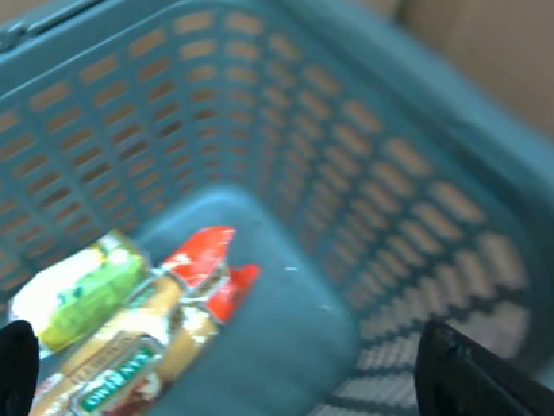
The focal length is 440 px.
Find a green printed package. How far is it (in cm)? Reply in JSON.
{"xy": [72, 297], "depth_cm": 37.7}
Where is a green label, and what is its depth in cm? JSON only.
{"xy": [116, 377], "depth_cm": 35.0}
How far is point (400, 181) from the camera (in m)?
0.26
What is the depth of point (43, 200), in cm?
33.5
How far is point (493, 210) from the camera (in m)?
0.21
